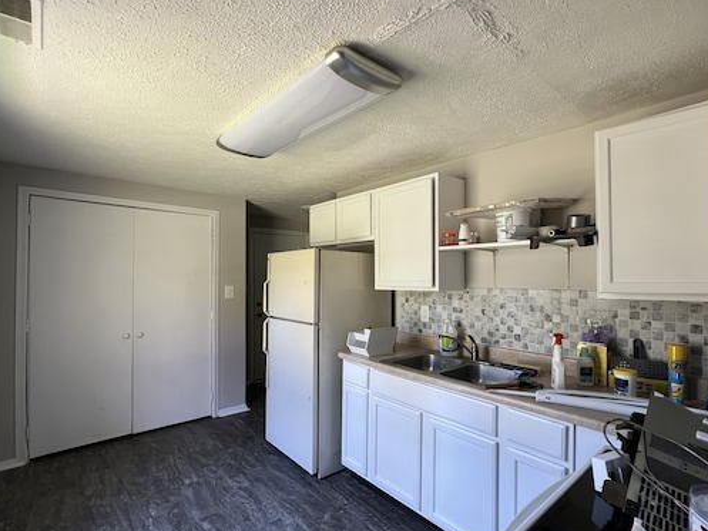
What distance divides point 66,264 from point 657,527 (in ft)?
12.3

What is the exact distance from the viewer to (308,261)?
9.07 ft

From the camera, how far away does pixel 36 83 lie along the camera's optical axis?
174cm

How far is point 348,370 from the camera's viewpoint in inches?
103

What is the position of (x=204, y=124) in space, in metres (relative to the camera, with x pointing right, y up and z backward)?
(-0.78, 0.74, -2.11)

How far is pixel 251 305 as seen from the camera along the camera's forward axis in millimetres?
4883

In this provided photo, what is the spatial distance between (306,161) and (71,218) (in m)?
1.97

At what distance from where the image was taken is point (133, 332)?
3.39 m

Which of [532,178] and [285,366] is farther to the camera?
[285,366]

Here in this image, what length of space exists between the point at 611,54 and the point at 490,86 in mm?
439

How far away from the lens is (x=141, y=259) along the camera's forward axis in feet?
11.3

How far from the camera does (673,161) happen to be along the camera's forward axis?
4.67 feet

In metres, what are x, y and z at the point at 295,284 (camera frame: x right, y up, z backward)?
(-0.42, -0.14, -2.90)

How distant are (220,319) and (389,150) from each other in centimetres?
240

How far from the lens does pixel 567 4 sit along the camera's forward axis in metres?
1.13

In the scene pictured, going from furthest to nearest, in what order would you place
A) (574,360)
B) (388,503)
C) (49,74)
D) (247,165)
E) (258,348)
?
(258,348), (247,165), (388,503), (574,360), (49,74)

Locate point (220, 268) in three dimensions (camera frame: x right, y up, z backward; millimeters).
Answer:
(-1285, -35, -3844)

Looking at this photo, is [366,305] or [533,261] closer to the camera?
[533,261]

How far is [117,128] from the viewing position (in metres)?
2.22

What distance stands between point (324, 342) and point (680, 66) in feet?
7.71

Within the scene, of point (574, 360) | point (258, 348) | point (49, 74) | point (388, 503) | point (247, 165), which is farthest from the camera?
point (258, 348)

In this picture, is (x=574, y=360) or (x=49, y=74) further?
(x=574, y=360)

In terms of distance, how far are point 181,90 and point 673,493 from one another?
2.13 meters
